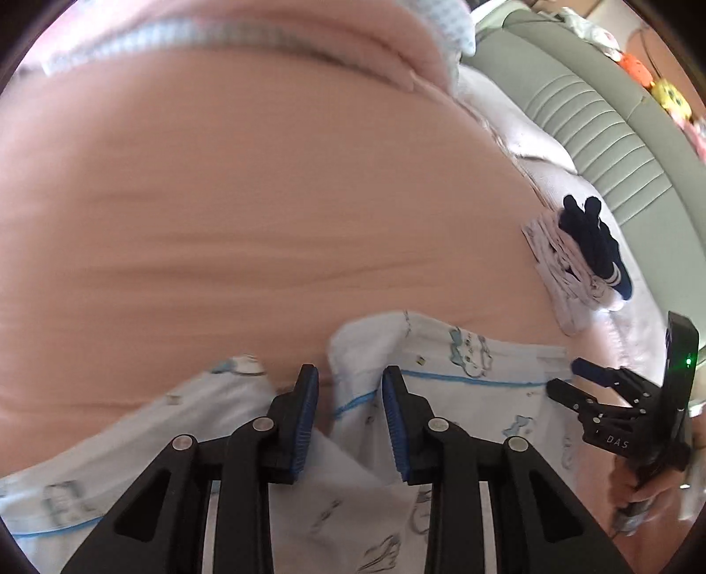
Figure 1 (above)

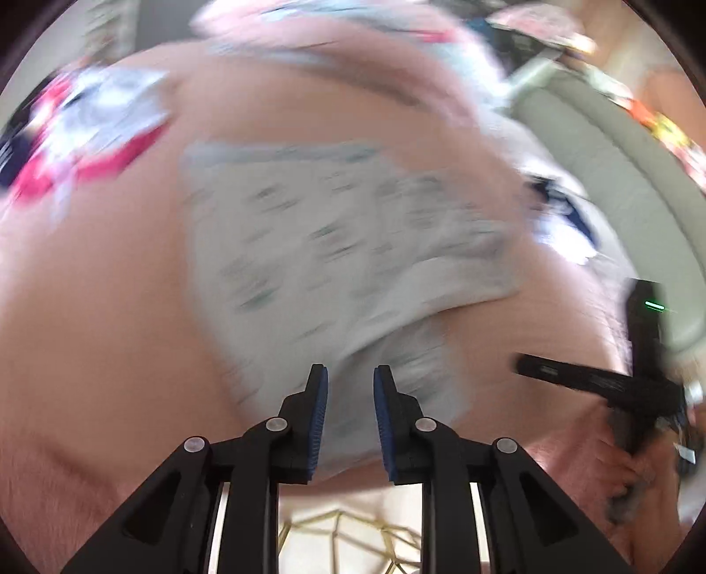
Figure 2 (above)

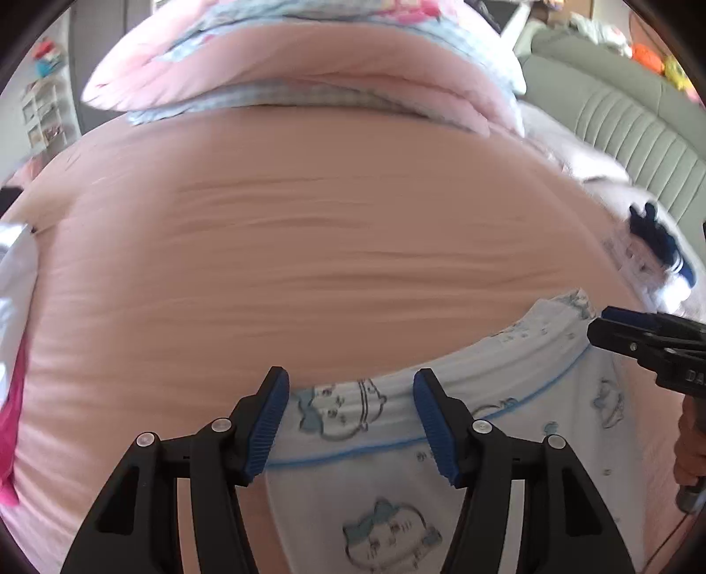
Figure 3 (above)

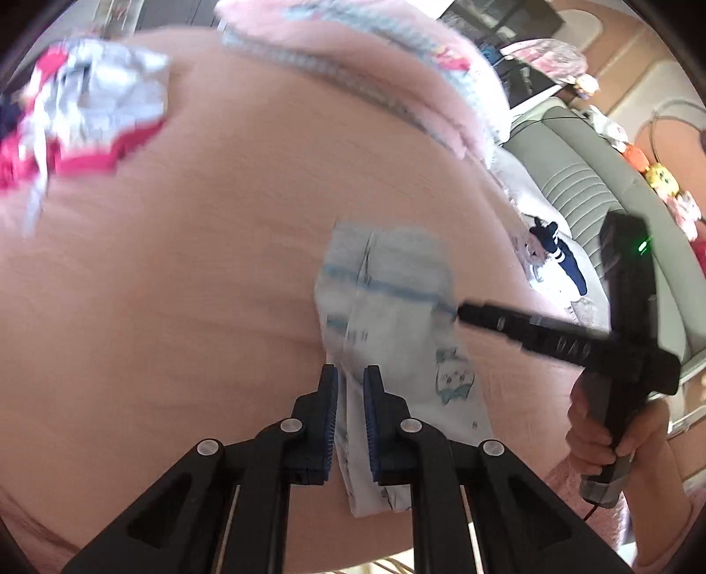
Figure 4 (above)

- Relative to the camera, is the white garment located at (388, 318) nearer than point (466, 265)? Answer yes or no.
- yes
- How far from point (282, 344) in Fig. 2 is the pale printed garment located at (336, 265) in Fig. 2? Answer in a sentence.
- I'd say 8.4 cm.
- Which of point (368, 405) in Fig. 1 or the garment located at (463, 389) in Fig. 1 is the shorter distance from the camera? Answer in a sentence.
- It looks like point (368, 405) in Fig. 1 is nearer.
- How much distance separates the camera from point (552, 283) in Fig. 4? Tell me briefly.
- Depth: 46.3 cm.
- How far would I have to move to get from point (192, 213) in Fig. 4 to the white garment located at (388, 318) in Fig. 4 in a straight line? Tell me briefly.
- About 17.1 cm.
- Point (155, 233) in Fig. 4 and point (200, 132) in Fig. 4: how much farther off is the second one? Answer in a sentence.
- Point (200, 132) in Fig. 4 is 7.8 cm farther back.
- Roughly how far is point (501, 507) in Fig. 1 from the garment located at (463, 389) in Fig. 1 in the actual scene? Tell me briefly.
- About 11.1 cm, straight-line.
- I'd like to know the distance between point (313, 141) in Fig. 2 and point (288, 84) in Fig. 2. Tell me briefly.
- Roughly 28.6 cm in a straight line.
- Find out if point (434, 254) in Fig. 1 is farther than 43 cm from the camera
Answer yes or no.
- no
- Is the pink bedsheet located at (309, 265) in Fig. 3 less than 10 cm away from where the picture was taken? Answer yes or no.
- no
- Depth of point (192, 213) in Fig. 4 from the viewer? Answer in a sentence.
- It's roughly 18.6 cm from the lens.
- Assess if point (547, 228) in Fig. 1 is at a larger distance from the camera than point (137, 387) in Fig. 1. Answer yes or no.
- yes
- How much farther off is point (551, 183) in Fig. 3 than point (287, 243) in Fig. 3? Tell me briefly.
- Estimated 17.0 cm.
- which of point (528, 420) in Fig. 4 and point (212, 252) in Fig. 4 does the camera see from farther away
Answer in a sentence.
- Point (528, 420) in Fig. 4, it's more distant.
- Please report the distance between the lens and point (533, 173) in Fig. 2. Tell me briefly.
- 66.0 cm or so.
